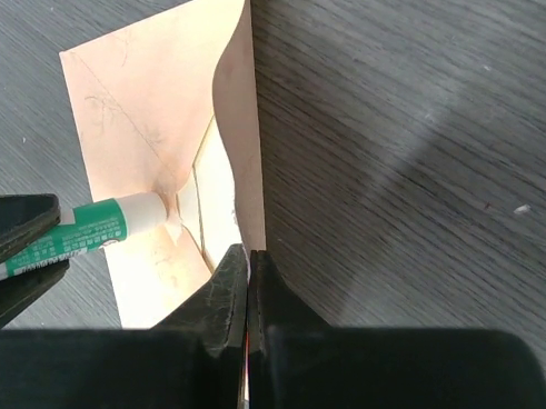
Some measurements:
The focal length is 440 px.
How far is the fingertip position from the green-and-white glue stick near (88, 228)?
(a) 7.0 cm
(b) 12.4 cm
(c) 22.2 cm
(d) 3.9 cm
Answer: (a) 7.0 cm
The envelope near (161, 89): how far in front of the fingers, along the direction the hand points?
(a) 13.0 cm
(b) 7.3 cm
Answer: (b) 7.3 cm
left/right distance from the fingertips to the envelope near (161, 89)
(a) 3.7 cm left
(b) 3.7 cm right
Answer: (a) 3.7 cm left
